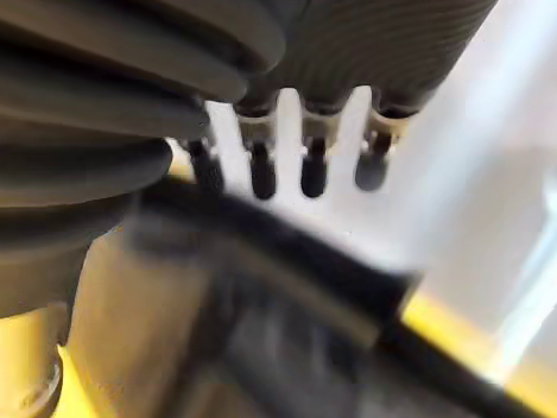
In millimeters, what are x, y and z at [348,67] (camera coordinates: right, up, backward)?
(16, 32, -84)

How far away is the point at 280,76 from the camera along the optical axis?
0.089m

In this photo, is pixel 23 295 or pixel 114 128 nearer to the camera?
pixel 114 128

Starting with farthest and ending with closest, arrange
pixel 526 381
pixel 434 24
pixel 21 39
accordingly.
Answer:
pixel 526 381, pixel 434 24, pixel 21 39

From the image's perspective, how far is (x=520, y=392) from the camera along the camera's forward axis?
25.3 centimetres

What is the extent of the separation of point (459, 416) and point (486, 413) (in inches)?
0.45

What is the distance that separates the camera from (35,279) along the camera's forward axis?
0.308 ft

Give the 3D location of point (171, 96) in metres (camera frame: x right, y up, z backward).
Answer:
(-0.019, 0.020, -0.063)

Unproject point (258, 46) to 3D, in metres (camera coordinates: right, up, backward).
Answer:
(-0.003, 0.028, -0.063)

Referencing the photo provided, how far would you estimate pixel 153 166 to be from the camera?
8.5 cm

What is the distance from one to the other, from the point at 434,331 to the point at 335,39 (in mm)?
272

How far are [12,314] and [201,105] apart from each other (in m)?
0.085

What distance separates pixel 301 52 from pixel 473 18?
0.111 feet

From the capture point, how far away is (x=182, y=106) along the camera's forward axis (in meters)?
0.066

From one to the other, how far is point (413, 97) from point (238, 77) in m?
0.051

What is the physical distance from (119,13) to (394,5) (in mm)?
47

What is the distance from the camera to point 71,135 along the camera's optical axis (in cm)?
6.7

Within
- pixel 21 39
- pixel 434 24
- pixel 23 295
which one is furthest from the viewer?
pixel 23 295

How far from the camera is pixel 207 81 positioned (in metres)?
0.063

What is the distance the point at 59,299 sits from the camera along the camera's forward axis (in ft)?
0.359

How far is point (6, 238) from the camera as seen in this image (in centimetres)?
7.6

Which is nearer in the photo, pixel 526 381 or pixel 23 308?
pixel 23 308

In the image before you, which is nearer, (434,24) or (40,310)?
(434,24)
